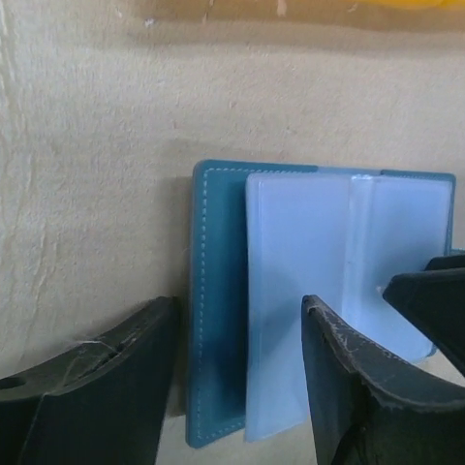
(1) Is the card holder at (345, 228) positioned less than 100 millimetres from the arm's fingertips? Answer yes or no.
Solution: yes
